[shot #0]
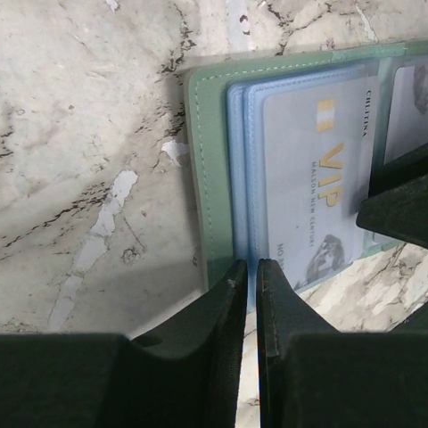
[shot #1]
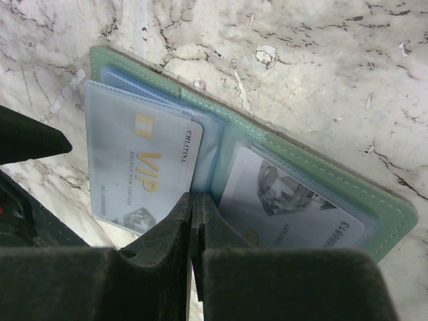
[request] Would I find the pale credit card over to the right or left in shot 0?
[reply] right
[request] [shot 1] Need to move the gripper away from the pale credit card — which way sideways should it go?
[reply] right
